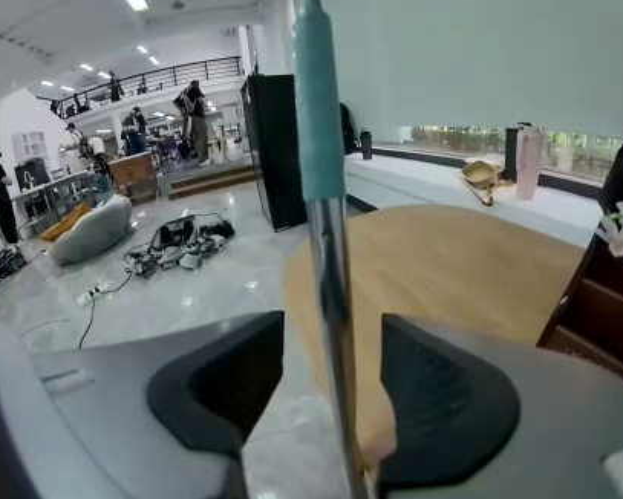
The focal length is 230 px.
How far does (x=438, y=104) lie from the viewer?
91.5cm

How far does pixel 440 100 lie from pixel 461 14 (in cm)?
42.8

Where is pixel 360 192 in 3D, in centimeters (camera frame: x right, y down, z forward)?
(36.2, -41.9, 163.7)

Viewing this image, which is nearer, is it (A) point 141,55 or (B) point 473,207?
(B) point 473,207

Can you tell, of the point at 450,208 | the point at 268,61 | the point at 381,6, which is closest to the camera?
the point at 450,208

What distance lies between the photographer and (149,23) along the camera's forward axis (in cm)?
209.1

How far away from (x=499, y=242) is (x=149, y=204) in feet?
12.973

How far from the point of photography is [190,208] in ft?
8.272

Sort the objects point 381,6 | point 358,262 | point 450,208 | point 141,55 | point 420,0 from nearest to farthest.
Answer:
point 358,262, point 450,208, point 420,0, point 381,6, point 141,55

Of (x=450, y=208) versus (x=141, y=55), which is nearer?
(x=450, y=208)

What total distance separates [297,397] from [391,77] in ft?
5.430

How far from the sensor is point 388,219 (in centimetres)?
54.4

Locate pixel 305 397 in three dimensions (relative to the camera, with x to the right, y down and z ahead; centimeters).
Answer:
(-2.3, 43.5, 64.7)

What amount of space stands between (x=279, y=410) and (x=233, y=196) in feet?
8.265

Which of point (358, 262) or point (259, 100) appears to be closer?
point (358, 262)

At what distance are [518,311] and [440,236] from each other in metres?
0.225

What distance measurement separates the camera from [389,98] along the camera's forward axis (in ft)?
4.020

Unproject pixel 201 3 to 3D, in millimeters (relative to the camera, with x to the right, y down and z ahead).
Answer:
(-1741, -3425, 2040)

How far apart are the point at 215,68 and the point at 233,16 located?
11.198ft

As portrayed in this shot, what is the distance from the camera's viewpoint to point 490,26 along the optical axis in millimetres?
478

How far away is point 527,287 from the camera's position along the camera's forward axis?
0.263 m

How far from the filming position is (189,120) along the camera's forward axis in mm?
3617

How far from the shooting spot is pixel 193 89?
11.054 feet
